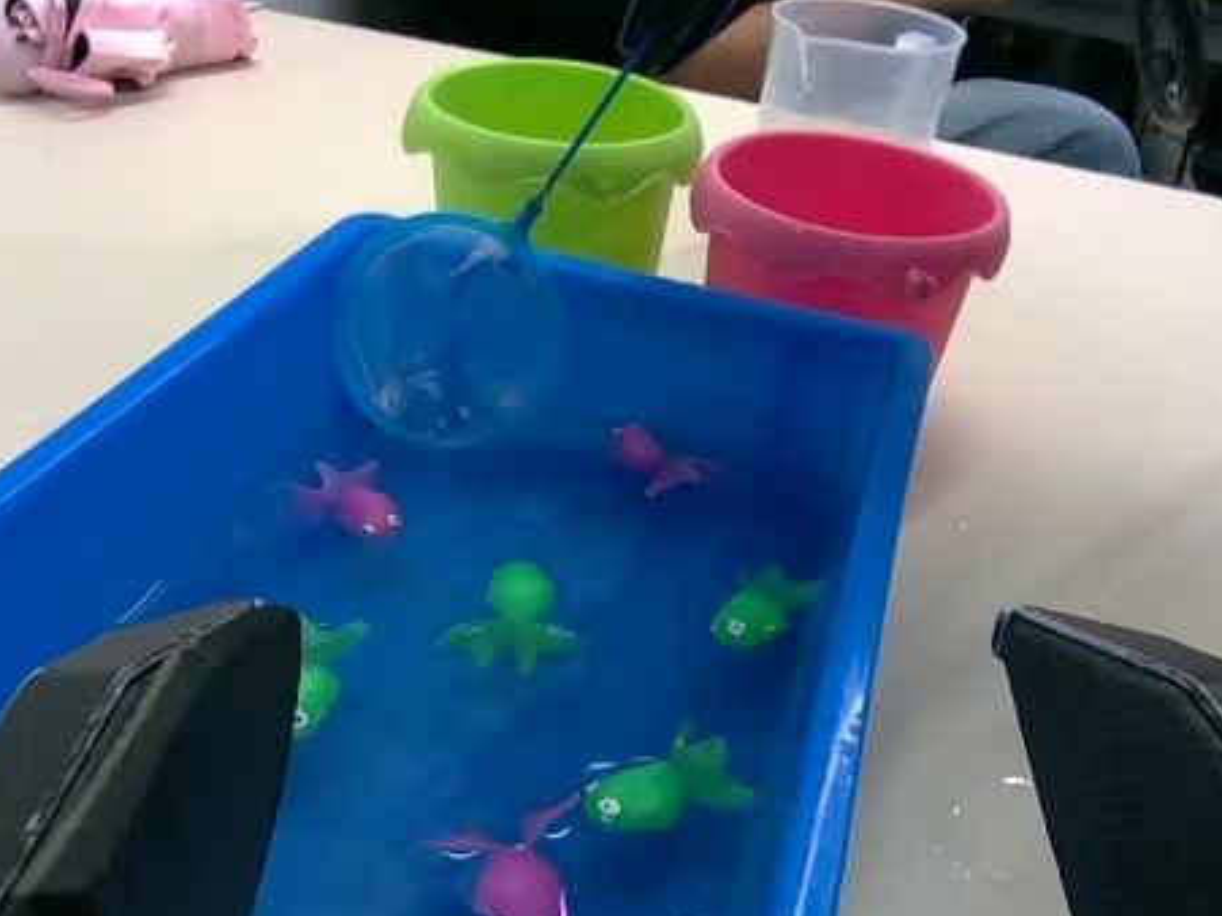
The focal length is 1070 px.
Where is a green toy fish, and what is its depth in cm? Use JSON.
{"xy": [760, 613], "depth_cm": 30.8}
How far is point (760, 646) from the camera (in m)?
0.304
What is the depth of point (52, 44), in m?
0.656
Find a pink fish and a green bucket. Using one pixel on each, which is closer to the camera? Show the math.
Pink fish: at (367, 513), depth ≈ 33.3 cm
Green bucket: at (619, 185), depth ≈ 41.8 cm
Depths: 33.3 < 41.8
Closer to the camera: pink fish
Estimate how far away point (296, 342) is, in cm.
33.3
